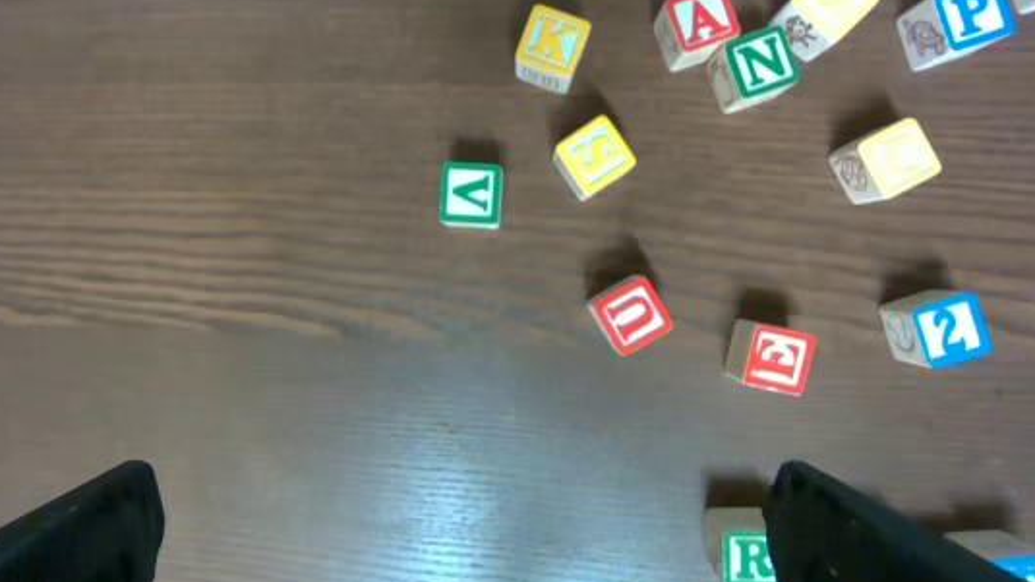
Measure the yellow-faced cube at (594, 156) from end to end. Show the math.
Physical size ≈ 3.4 cm
Endpoints: (563, 177), (621, 139)
Apparent size = √((621 - 563)² + (177 - 139)²) = 69 px
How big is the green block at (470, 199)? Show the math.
Physical size ≈ 3.2 cm
Endpoints: (468, 226), (474, 162)
Apparent size = √((474 - 468)² + (226 - 162)²) = 64 px
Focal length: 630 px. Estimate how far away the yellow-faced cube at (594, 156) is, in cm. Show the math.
Depth = focal length · physical size / apparent size = 630 · 3.4 / 69 = 31.0 cm
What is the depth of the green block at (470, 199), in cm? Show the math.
Depth = focal length · physical size / apparent size = 630 · 3.2 / 64 = 31.5 cm
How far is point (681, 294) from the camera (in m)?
0.338
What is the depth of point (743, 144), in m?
0.334
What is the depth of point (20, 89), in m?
0.374
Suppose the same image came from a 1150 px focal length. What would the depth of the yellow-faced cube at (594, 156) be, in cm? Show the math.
Depth = focal length · physical size / apparent size = 1150 · 3.4 / 69 = 56.7 cm
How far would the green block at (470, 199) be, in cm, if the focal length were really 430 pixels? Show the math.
Depth = focal length · physical size / apparent size = 430 · 3.2 / 64 = 21.5 cm
